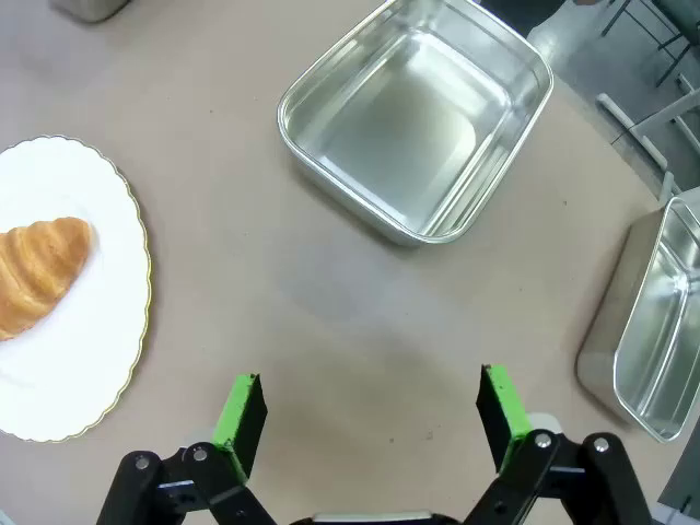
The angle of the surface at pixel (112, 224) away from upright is 82°.
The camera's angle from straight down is 11°.
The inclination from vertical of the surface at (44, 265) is 70°.
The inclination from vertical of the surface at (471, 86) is 84°.
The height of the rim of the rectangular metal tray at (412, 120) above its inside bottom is 53 mm.
